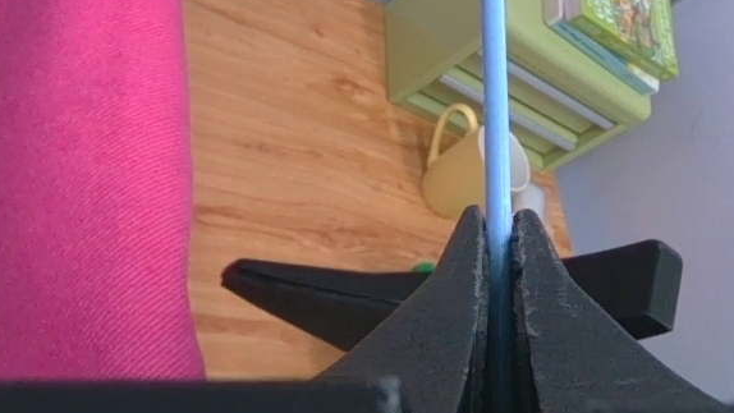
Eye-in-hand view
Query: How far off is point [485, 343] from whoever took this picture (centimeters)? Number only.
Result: 8.8
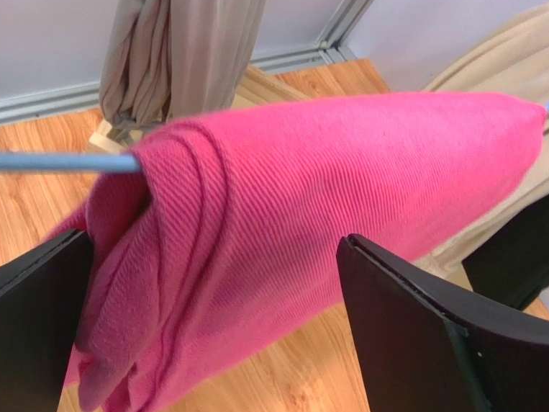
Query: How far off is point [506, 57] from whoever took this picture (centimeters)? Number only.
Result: 44.9
